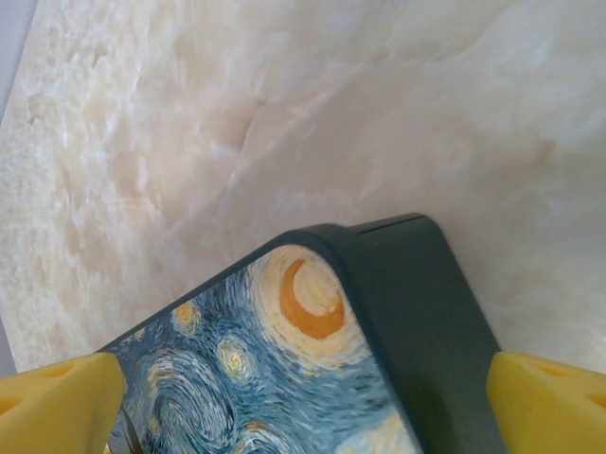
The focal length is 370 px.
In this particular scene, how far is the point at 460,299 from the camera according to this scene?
127mm

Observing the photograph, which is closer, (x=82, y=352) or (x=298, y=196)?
(x=298, y=196)

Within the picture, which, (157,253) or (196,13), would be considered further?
(157,253)

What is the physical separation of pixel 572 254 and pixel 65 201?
0.406m

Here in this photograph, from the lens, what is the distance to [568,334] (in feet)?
0.402

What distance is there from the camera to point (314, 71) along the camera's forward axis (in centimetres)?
17.0

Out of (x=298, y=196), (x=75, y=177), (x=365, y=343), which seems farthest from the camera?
(x=75, y=177)

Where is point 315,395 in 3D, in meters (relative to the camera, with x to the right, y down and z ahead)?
(0.003, 0.042, 0.094)

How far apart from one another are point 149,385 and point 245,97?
14.5cm

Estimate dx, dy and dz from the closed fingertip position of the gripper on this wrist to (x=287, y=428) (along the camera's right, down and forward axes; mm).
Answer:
(-5, 19, 9)

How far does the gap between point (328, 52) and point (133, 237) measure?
0.209 meters

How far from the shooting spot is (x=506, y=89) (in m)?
0.124

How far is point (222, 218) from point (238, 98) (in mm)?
69

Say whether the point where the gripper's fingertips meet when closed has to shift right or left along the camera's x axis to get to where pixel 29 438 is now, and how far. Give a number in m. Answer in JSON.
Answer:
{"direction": "left", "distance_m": 0.049}

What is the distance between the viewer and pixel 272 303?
9.9 cm

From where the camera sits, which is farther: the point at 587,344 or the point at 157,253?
the point at 157,253

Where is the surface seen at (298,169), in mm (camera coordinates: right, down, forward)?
(-2, -30, 183)

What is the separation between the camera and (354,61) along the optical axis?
0.157m

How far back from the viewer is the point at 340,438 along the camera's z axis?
3.58 inches

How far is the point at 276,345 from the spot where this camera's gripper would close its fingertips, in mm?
11

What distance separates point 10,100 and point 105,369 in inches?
18.94

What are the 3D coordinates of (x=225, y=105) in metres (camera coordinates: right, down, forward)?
(-0.043, -0.070, 0.208)

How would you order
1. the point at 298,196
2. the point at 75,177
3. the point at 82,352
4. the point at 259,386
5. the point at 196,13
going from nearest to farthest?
1. the point at 259,386
2. the point at 298,196
3. the point at 196,13
4. the point at 75,177
5. the point at 82,352

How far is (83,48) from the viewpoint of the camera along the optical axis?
302mm

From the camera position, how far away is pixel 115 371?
3.64 inches

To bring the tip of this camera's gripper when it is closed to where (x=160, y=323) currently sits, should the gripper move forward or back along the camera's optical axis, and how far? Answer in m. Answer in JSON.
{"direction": "forward", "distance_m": 0.043}

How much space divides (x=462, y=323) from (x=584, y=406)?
0.054 m
